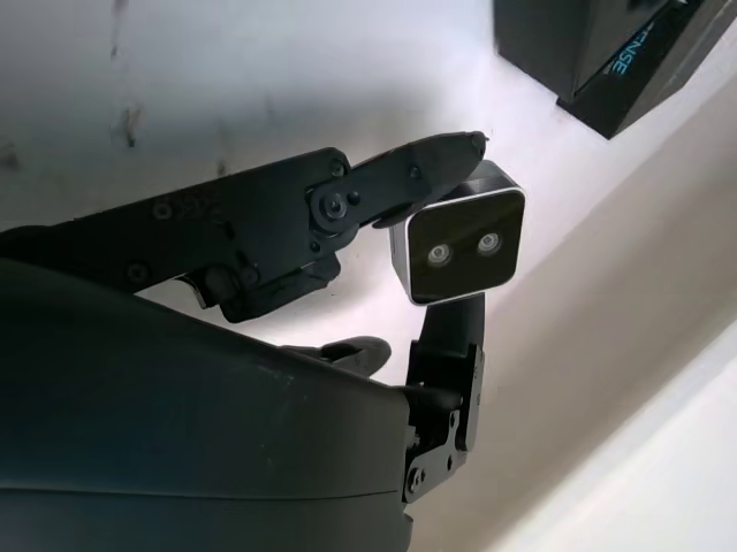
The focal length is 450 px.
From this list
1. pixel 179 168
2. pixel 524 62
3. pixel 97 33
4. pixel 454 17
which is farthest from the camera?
pixel 524 62

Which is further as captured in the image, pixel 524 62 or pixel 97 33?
pixel 524 62

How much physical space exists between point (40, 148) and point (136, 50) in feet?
0.08

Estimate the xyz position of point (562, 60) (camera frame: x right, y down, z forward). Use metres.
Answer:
(0.059, -0.069, 0.143)

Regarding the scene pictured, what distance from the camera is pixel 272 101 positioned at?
0.11 meters

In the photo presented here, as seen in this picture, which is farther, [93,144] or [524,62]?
[524,62]

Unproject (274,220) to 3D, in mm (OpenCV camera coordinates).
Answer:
(-19, -11, 84)

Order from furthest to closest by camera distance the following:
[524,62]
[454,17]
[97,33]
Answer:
[524,62] > [454,17] > [97,33]

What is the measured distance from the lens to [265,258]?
3.32 inches

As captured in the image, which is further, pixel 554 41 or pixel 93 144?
pixel 554 41

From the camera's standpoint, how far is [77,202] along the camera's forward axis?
3.73 inches

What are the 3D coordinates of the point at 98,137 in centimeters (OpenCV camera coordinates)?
(-5.5, -2.7, 8.8)

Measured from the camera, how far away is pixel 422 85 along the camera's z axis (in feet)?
0.47

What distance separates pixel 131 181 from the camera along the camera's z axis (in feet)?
0.33

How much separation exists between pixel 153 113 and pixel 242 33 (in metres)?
0.02

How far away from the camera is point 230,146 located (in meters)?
0.11

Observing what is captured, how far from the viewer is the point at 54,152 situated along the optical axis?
0.09 meters

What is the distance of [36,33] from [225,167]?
4.7cm

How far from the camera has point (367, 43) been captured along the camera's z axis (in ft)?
0.38

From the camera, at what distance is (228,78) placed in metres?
0.10

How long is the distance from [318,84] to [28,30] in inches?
2.36

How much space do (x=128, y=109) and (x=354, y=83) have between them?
0.06m

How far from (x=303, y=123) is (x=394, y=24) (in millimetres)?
35
